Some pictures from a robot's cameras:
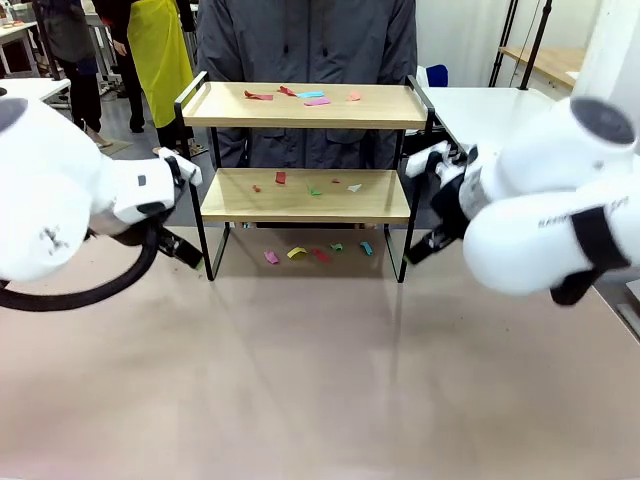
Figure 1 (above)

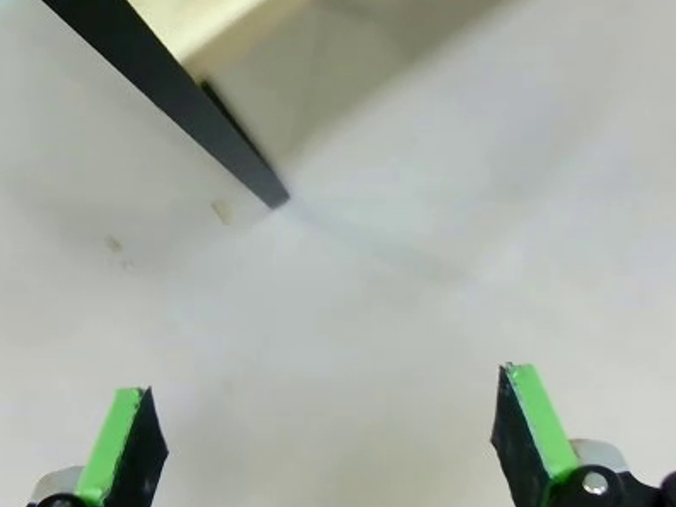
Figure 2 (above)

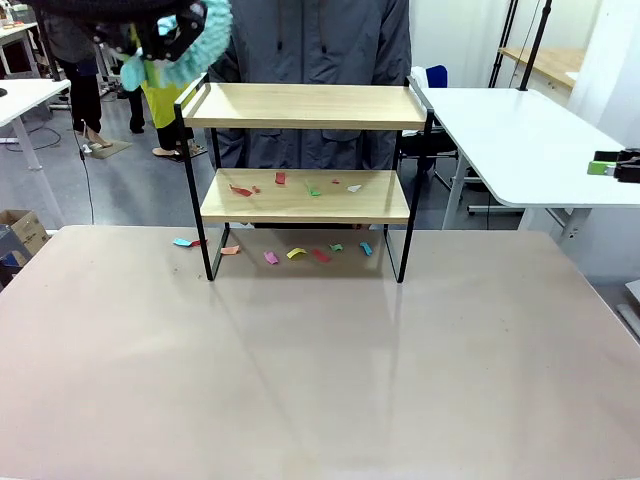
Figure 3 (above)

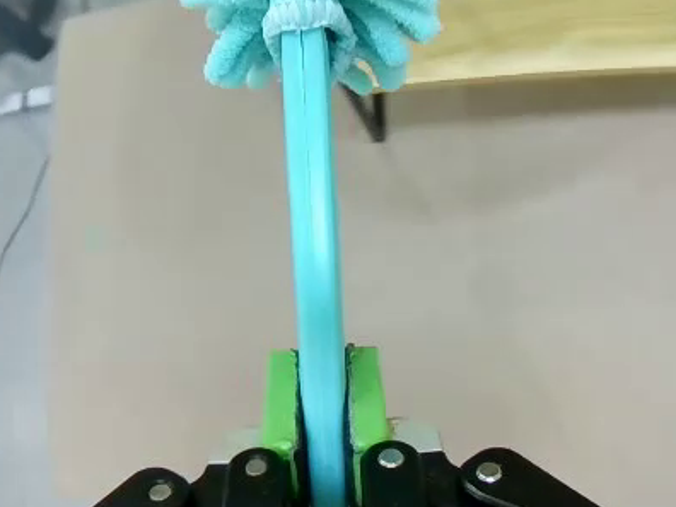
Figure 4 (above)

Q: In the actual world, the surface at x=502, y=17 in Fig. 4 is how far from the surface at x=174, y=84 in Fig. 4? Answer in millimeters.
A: 385 mm
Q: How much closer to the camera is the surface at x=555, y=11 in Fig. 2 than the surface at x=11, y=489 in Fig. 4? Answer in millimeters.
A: 1344 mm
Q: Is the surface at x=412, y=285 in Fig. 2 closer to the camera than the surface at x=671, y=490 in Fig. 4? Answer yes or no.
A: yes
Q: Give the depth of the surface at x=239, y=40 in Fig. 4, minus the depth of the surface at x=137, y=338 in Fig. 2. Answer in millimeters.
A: -168 mm
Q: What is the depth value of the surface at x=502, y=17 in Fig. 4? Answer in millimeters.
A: 434 mm
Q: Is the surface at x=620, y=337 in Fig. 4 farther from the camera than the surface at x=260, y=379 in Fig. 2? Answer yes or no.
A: yes
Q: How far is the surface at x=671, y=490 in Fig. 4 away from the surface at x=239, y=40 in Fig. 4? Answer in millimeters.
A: 613 mm
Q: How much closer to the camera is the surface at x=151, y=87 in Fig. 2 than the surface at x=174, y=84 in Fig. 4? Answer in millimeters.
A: 531 mm
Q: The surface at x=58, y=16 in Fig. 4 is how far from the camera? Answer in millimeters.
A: 1762 mm
